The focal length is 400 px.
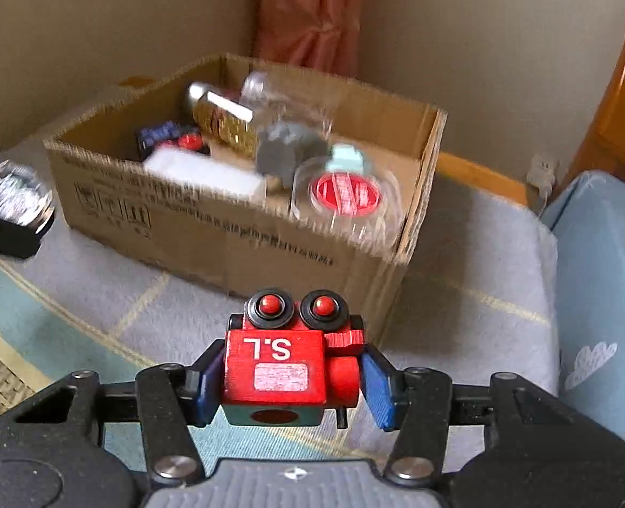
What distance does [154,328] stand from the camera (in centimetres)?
23.2

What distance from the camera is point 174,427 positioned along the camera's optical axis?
6.9 cm

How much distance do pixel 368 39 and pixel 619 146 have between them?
75.6cm

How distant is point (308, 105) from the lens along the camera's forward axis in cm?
39.3

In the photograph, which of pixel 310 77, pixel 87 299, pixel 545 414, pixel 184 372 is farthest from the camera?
pixel 310 77

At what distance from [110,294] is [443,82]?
1089mm

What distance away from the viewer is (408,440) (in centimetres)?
6.5

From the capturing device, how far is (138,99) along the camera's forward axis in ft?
0.989

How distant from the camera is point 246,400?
11.2cm

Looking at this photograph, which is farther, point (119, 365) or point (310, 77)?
point (310, 77)

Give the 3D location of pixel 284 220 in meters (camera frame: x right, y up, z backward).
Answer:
(-0.014, 0.016, -0.199)

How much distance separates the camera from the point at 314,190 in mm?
257

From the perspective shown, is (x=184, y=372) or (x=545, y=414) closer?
(x=545, y=414)

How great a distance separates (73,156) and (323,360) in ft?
0.685

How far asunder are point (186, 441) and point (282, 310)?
7.3cm

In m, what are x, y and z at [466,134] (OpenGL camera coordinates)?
(0.467, 0.363, -1.117)

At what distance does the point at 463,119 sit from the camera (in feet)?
3.583

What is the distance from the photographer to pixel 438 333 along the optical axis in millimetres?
261

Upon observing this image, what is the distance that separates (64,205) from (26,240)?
0.432 feet

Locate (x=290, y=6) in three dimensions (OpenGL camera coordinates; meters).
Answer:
(-0.043, 0.544, -0.763)

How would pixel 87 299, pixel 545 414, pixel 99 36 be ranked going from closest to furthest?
pixel 545 414
pixel 87 299
pixel 99 36

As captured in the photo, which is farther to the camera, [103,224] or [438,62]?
[438,62]

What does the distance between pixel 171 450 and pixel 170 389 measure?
26 mm
